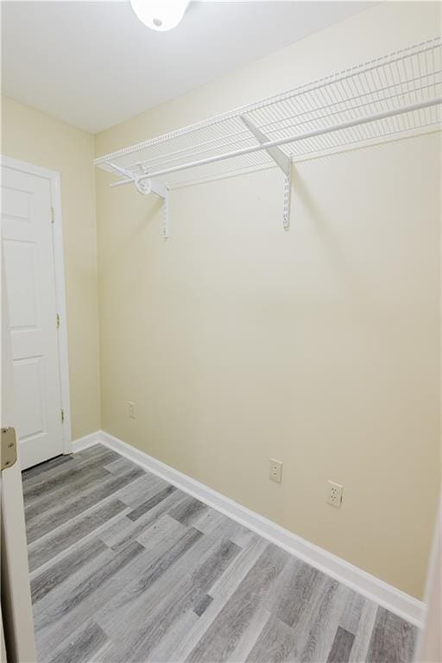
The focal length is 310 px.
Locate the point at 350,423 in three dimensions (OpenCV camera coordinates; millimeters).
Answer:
(603, 427, 1430)

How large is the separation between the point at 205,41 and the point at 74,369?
2.28 m

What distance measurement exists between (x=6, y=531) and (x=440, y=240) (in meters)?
1.58

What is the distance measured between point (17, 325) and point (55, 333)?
0.88 ft

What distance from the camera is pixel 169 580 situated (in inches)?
57.2

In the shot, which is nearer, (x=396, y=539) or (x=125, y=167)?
(x=396, y=539)

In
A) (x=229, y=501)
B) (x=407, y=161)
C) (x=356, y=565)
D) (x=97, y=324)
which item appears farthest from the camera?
(x=97, y=324)

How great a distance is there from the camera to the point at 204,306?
189 centimetres

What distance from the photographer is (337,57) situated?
4.38ft

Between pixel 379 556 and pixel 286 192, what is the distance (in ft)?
5.73

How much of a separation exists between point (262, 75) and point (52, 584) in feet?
8.68

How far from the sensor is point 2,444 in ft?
2.04

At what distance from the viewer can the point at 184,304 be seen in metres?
1.98

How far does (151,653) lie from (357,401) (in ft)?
4.22

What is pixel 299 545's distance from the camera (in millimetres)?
1614

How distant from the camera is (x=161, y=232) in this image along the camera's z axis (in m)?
2.05

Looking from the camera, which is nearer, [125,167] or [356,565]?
[356,565]

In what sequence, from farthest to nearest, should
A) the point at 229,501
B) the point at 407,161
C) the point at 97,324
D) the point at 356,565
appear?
the point at 97,324, the point at 229,501, the point at 356,565, the point at 407,161

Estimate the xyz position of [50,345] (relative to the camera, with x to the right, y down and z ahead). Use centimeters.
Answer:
(-129, 11, 233)

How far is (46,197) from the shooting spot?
7.19 feet

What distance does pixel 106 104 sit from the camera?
2000 mm

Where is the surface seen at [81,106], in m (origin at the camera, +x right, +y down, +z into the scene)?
(-0.92, -1.49, 2.04)
